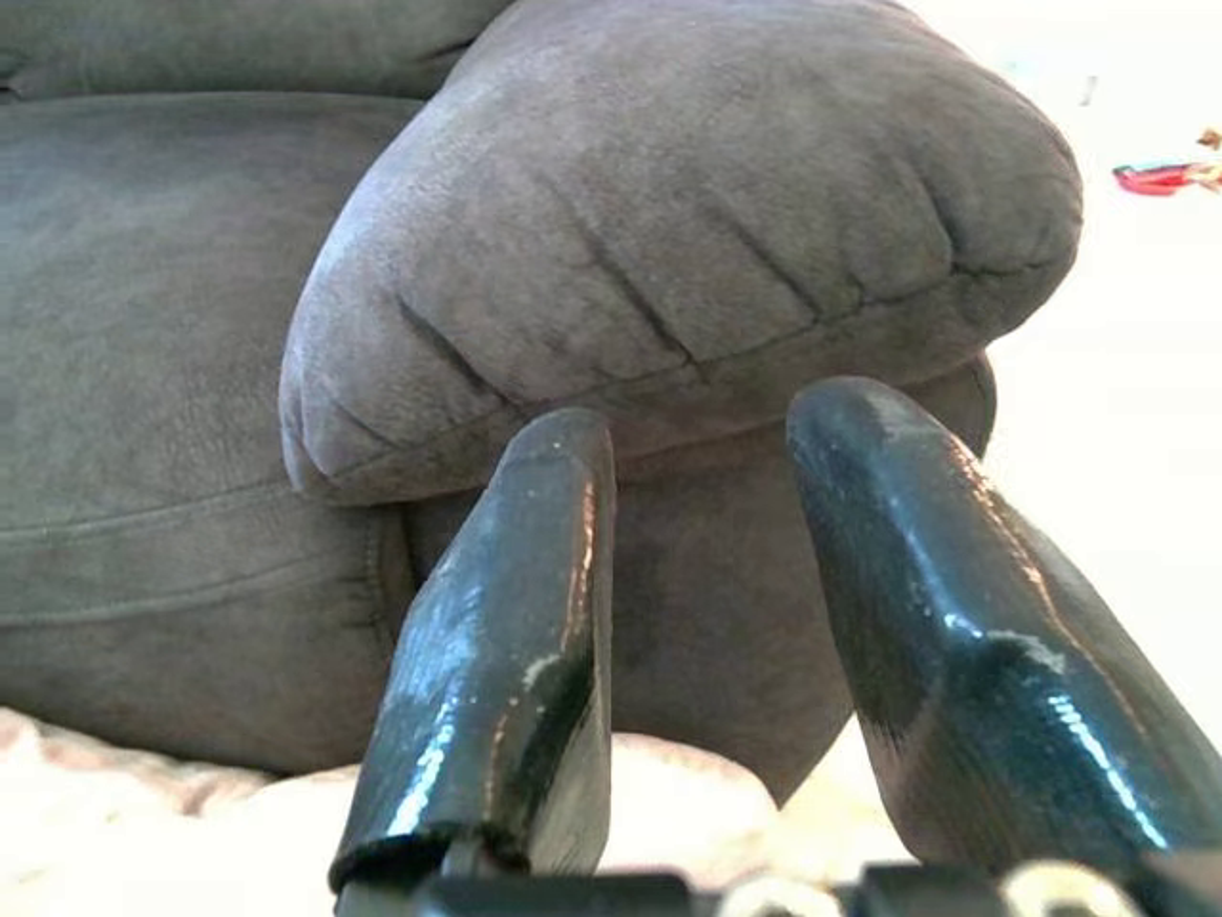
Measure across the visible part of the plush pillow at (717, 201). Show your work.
Physical size ≈ 22.9 cm
Endpoints: (310, 280), (1058, 136)
Size in pixels = √((1058 - 310)² + (280 - 136)²) = 762 px
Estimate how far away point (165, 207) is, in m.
0.410
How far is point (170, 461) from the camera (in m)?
0.310
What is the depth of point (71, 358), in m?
0.334
